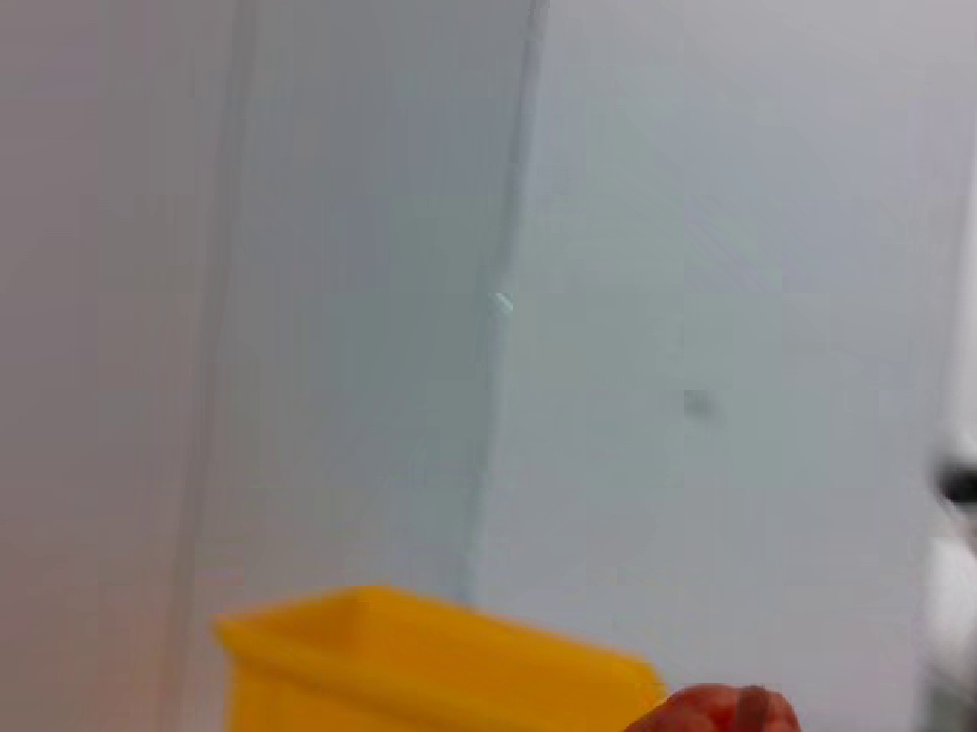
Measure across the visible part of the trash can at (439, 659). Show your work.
Real size ≈ 21.0 cm
Endpoints: (232, 659), (637, 659)
Size in pixels = 637 - 232 = 405 px
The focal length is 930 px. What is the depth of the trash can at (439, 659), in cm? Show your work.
Distance from the camera = focal length × real size / size in pixels = 930 × 21.0 / 405 = 48.2 cm
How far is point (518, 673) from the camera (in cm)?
52.5
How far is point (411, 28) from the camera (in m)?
0.704
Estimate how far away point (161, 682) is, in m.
0.540
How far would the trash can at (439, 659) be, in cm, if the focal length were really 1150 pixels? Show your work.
Distance from the camera = focal length × real size / size in pixels = 1150 × 21.0 / 405 = 59.6 cm
